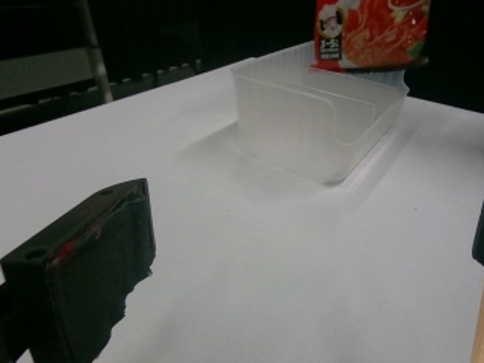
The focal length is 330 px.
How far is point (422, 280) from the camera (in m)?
0.243
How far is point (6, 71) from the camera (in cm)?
140.4
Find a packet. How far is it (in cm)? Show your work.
Pixel: (371, 32)
Endpoints: (315, 36), (424, 36)
Apparent size = 424 - 315 = 109 px
Real size ≈ 13.7 cm
Distance = focal length · real size / apparent size = 330 · 13.7 / 109 = 41.5 cm
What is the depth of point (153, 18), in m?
2.328
